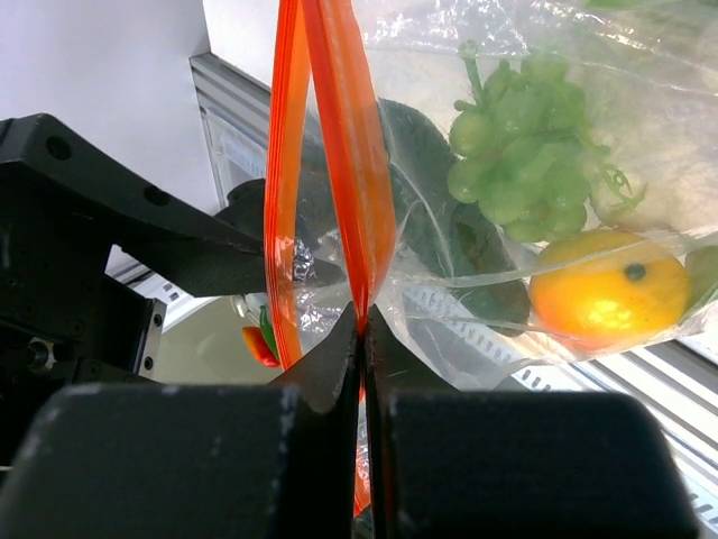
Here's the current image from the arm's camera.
Operator: camera to point [137, 346] distance pls
(A) 0.547 m
(B) 0.103 m
(C) 0.314 m
(D) 0.180 m
Robot: (D) 0.180 m
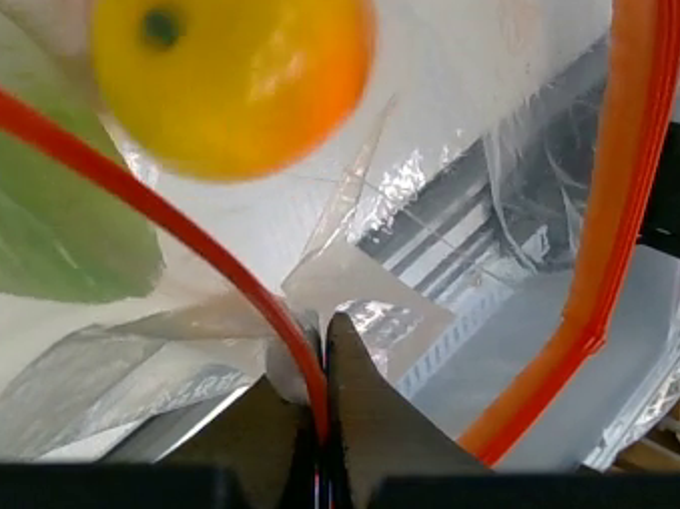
Operator: camera to point [416, 425] distance pls
(A) 0.184 m
(B) 0.092 m
Robot: (B) 0.092 m
